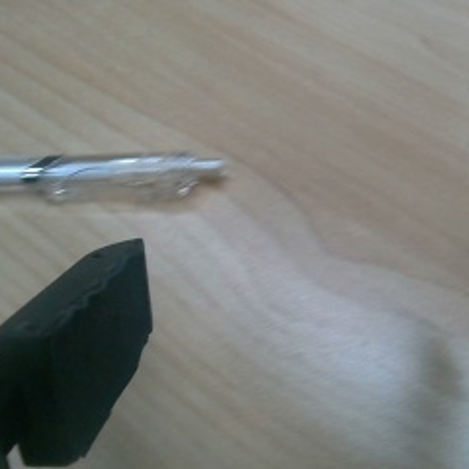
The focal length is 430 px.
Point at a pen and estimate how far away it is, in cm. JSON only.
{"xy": [159, 176], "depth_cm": 14.1}
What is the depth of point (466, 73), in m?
0.173
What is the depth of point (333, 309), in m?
0.129
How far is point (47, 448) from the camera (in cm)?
6.2
